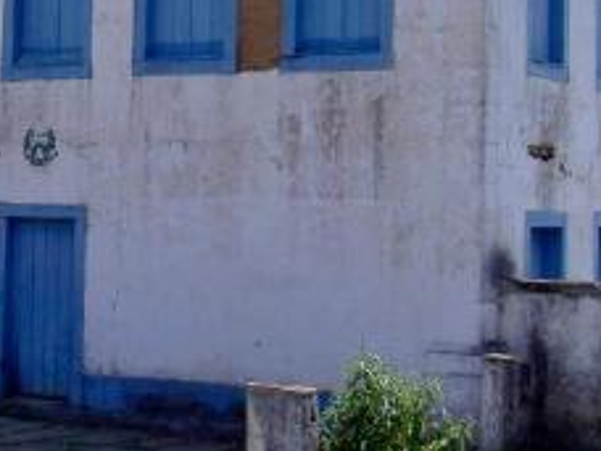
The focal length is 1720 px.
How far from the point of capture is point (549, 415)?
12.7 m

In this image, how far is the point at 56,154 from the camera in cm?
1531

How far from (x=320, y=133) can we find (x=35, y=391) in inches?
147

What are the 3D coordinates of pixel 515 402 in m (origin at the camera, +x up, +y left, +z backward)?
(-1.24, -1.50, -12.49)

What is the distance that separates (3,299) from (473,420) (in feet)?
15.9

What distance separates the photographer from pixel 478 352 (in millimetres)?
13230

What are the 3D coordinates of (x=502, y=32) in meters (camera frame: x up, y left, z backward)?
(1.51, -1.56, -13.64)

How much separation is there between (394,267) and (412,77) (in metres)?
1.49

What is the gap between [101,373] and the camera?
15.0m

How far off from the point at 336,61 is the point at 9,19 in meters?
3.42

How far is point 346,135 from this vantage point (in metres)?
13.9

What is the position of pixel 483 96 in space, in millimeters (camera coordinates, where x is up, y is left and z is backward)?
(992, -1390, -13375)

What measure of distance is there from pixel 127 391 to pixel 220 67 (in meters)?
2.91

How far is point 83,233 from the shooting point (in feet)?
49.8

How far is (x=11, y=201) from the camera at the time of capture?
1559cm

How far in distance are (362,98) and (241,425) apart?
9.36 feet

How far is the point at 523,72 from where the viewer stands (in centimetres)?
1406

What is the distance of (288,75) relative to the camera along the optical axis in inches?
558
